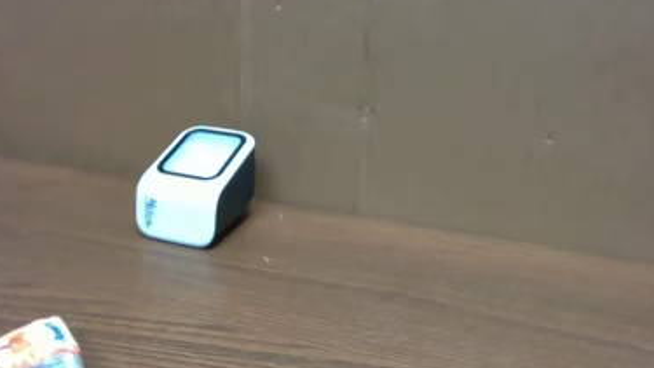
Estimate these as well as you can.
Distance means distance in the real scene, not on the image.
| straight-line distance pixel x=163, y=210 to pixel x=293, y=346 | 0.217 m. |
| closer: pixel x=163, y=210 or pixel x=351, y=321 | Pixel x=351, y=321. |
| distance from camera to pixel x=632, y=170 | 0.543 m. |
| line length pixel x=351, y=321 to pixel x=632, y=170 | 0.319 m. |
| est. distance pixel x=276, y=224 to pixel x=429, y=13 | 0.268 m. |
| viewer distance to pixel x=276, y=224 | 0.621 m. |
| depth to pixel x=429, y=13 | 0.563 m. |
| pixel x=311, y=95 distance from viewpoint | 0.627 m. |
